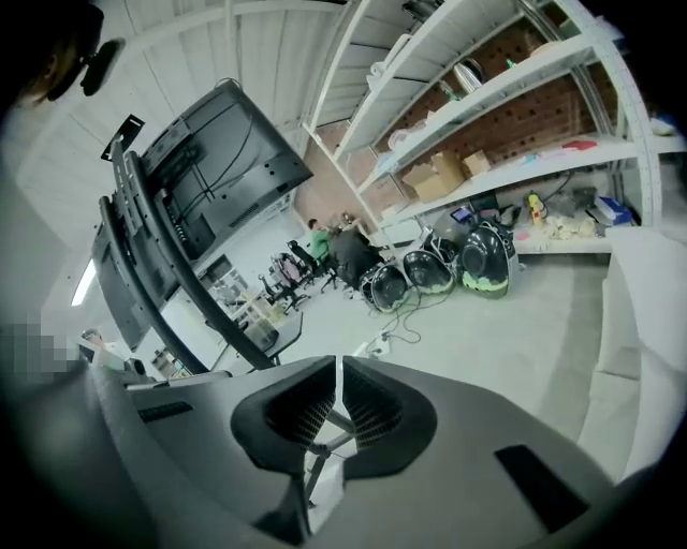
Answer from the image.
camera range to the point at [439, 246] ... 1.04 meters
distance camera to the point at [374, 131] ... 1.29 meters
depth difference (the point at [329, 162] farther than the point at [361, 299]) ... 0.69 meters
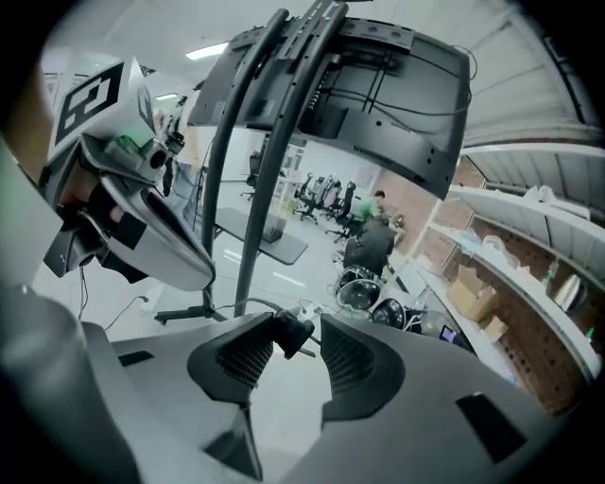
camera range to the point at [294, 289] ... 1.23 meters
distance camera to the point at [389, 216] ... 2.50 meters
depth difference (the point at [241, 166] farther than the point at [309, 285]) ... 3.05 meters
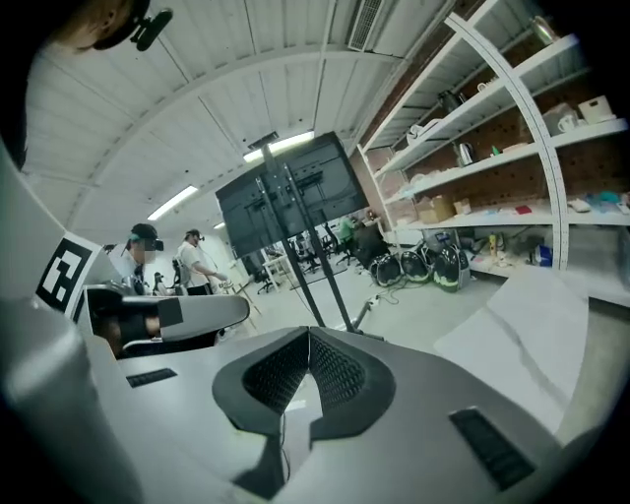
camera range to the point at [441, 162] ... 1.41 meters
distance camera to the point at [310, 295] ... 1.08 meters
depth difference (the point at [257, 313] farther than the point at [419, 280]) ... 1.17 meters
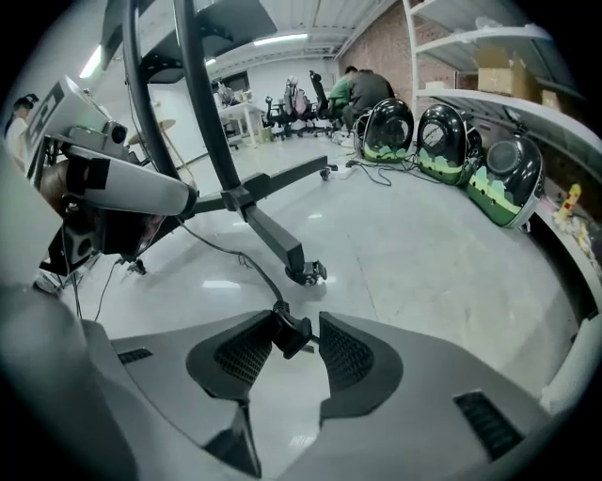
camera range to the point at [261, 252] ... 0.36 meters
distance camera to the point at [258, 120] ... 2.47 meters
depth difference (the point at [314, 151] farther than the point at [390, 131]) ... 0.63 meters
